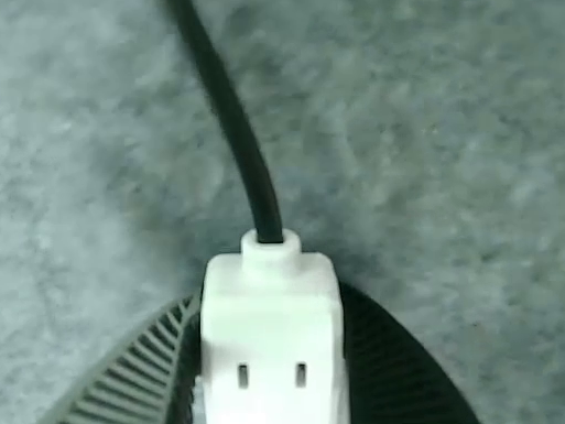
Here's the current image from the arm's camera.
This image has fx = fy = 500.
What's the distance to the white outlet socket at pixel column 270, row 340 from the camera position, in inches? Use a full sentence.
The distance between the lens and the white outlet socket at pixel column 270, row 340 is 4.2 in.
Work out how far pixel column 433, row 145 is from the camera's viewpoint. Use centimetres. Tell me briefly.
Pixel column 433, row 145 is at a depth of 12.0 cm.
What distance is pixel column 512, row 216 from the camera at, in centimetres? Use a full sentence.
The z-distance from the camera to pixel column 512, row 216 is 12.9 cm.
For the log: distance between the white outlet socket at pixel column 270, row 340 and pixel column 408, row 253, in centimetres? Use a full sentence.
Going straight from the white outlet socket at pixel column 270, row 340 to pixel column 408, row 253 covers 4.7 cm.
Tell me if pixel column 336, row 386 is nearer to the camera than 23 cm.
yes
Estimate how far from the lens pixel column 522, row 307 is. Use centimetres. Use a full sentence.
Seen from the camera, pixel column 522, row 307 lies at a depth of 14.0 cm.
